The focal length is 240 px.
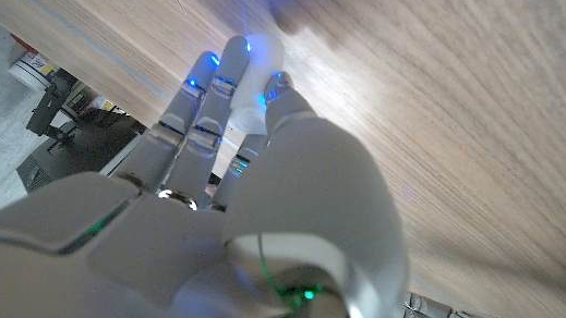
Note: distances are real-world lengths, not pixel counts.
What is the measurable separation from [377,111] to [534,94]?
0.078 metres

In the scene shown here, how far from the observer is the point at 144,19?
220mm

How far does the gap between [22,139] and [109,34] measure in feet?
4.271

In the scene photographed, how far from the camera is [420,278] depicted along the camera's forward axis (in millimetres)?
487

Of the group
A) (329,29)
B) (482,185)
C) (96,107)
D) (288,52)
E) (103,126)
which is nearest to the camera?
(329,29)

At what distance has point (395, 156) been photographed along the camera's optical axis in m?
0.222

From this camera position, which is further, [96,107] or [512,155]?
[96,107]

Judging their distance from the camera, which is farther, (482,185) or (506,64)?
(482,185)

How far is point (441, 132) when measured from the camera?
17.9 centimetres

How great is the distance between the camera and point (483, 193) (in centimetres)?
21.2

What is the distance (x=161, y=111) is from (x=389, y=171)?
0.372 meters

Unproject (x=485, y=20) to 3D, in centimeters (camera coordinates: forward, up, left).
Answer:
(11.7, 5.8, -9.1)

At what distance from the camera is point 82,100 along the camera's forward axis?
907 mm

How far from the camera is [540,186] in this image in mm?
182

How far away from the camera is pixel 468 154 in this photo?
18.5 cm

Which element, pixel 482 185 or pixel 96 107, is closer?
pixel 482 185

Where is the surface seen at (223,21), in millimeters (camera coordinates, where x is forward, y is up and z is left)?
(180, 98, 47)

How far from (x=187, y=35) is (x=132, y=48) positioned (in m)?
0.120

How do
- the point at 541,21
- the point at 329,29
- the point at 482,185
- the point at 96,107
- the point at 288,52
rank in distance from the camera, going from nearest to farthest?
the point at 541,21
the point at 329,29
the point at 288,52
the point at 482,185
the point at 96,107

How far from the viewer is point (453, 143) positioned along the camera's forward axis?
18.3cm

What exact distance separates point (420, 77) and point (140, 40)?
0.906 feet

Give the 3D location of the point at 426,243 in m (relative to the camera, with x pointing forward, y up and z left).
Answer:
(0.343, -0.104, -0.189)

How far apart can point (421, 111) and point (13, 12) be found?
61.1cm
